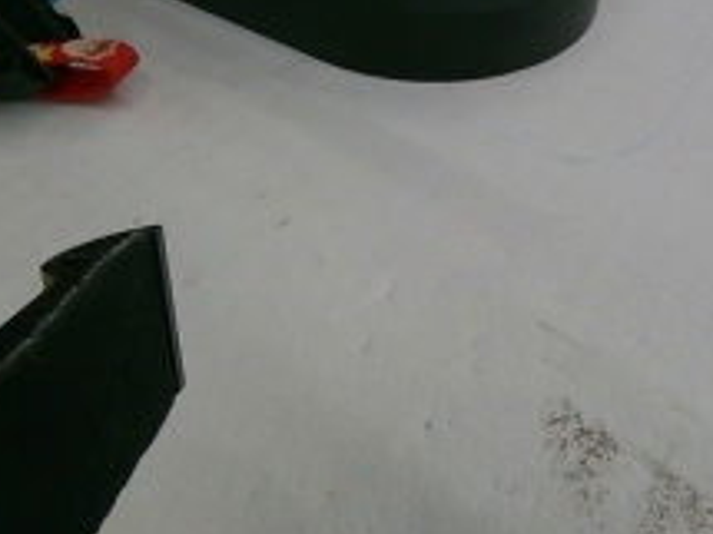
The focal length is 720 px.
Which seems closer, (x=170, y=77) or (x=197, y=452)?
(x=197, y=452)

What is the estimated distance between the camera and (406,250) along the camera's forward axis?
21.3cm

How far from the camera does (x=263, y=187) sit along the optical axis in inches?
9.21

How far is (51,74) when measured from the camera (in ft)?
0.852

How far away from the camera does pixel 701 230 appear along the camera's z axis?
8.33 inches

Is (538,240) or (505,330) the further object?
(538,240)

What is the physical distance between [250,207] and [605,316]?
111mm

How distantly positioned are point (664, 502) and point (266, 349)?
0.339 feet

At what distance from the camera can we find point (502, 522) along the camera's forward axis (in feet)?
0.521

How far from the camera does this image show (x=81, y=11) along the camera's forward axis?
0.311 m

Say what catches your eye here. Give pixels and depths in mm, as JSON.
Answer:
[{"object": "black oval tray", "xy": [465, 41], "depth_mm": 255}]

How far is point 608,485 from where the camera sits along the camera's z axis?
0.162m

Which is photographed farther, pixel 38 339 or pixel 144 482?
pixel 144 482

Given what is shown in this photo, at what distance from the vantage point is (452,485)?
16.5 centimetres

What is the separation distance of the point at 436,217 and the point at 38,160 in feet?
0.437

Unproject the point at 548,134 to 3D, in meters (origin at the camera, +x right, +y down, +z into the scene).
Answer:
(0.068, -0.046, 0.245)

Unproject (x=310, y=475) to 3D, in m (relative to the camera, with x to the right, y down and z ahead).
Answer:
(-0.010, 0.047, 0.170)

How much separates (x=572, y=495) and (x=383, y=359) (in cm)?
5.7
